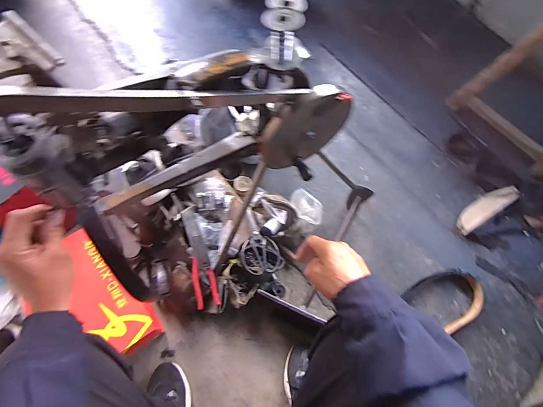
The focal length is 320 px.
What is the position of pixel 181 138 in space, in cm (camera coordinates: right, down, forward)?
(-27.8, -19.8, 98.0)

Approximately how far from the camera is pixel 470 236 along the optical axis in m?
0.923

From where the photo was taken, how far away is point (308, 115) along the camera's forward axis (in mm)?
477

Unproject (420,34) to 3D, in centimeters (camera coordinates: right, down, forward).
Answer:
(53.0, -60.1, 117.5)

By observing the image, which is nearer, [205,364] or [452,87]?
[205,364]

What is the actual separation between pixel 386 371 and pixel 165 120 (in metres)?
0.370

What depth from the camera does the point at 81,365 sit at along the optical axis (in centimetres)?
34.9

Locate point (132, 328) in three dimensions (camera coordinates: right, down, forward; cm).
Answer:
(-29.2, 26.4, 64.9)

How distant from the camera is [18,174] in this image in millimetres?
301

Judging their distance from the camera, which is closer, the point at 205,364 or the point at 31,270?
the point at 31,270

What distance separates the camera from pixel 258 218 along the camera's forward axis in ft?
2.713

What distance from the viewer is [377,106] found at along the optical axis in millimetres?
1071

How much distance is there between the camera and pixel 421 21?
1185 millimetres

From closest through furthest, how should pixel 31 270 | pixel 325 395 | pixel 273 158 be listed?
pixel 31 270
pixel 325 395
pixel 273 158

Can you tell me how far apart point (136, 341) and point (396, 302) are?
1.731 ft

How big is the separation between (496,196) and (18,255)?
1.121 m

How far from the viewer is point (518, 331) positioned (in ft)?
2.664

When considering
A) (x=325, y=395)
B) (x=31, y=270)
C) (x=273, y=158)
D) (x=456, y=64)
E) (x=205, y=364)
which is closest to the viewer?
(x=31, y=270)

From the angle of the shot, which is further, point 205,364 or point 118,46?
point 118,46

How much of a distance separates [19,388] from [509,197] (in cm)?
114.7

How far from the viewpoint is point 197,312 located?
75.7cm

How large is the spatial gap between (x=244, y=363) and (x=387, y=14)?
1244 mm

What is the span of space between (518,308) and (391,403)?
739mm
